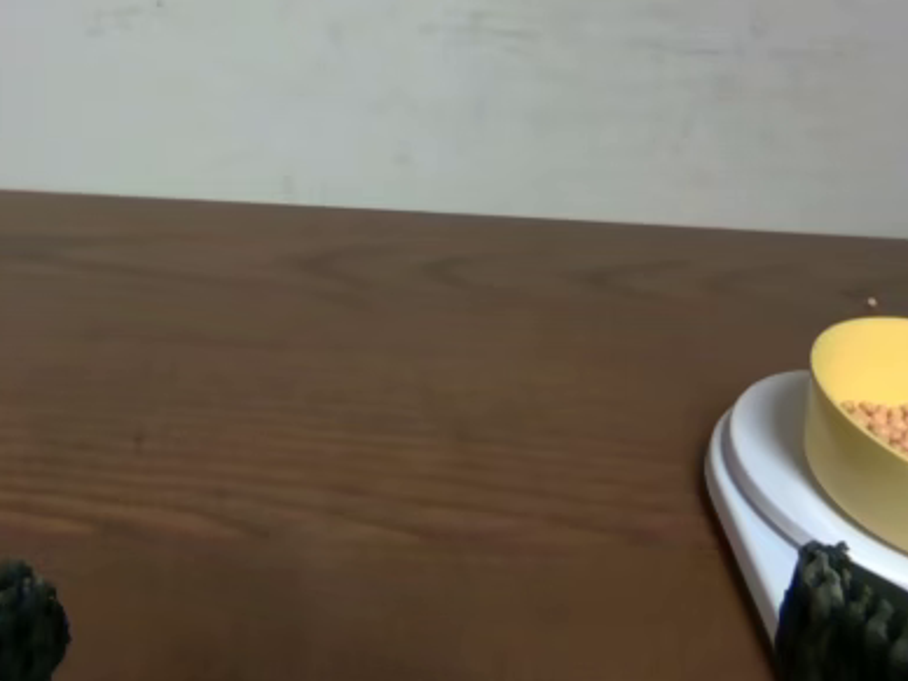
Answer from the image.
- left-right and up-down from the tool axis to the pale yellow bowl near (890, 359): 21.0 centimeters right / 8.7 centimeters down
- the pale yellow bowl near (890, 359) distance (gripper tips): 32.4 centimeters
